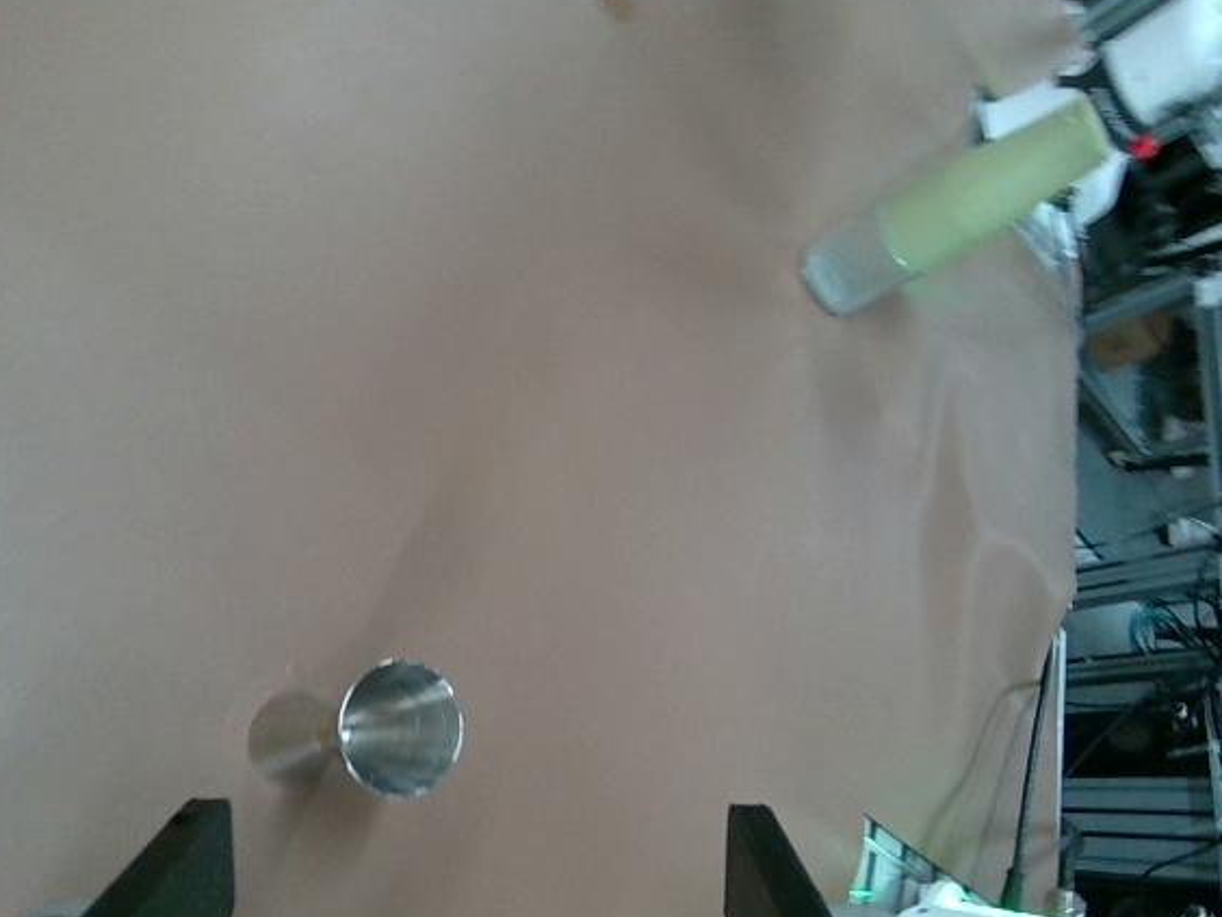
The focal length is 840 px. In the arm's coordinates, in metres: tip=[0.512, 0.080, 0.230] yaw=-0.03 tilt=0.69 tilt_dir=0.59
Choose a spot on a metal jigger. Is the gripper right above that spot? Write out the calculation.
Metal jigger: pixel (395, 729)
Where the gripper would land: (202, 786)
Offset right in the picture ≈ 0.044 m
Offset up in the picture ≈ 0.020 m
Picture right, in the arm's axes = (cos(yaw), sin(yaw)) = (cos(-0.03), sin(-0.03)) = (1.000, -0.030)
Picture up, in the arm's axes = (-sin(yaw), cos(yaw)) = (0.030, 1.000)
Move = offset right · picture right + offset up · picture up = 0.044 · (1.000, -0.030) + 0.020 · (0.030, 1.000) = (0.045, 0.019) m
Target = tip + move = (0.512, 0.080) + (0.045, 0.019) = (0.557, 0.099) m
Distance to move = √(0.045² + 0.019²) = 0.049 m
Lined up (within 0.02 m)? 0.049 ≥ 0.02, so no
